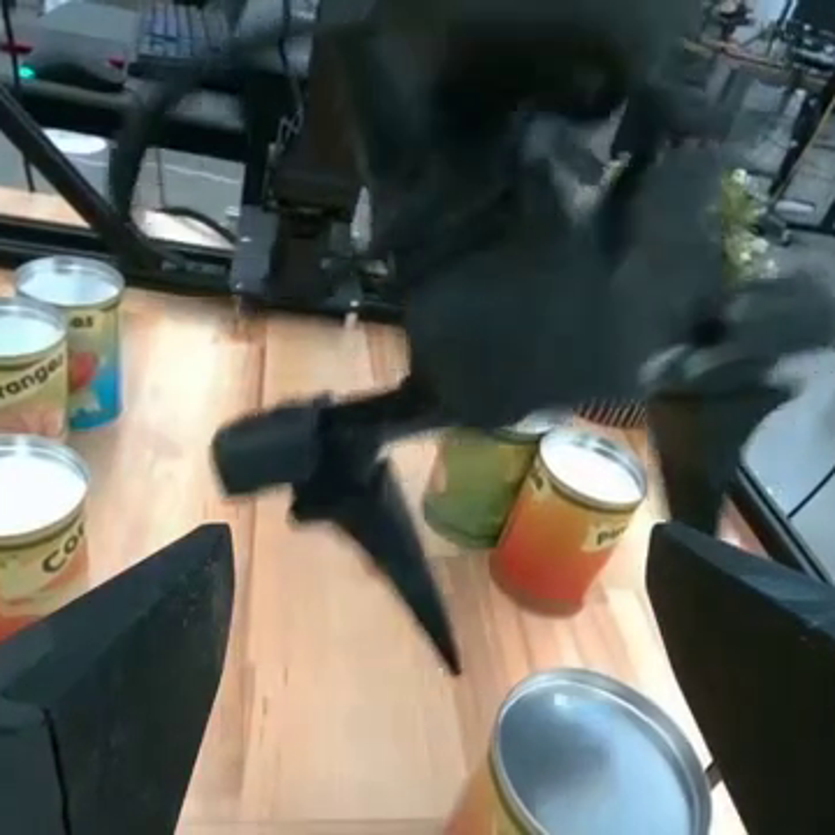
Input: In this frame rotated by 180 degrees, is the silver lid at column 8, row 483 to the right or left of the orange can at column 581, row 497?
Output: right
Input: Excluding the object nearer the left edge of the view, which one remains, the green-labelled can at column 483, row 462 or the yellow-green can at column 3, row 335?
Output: the green-labelled can
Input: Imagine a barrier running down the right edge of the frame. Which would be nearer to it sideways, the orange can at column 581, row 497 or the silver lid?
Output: the orange can
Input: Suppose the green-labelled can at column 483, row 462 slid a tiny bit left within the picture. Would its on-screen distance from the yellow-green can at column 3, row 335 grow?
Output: no
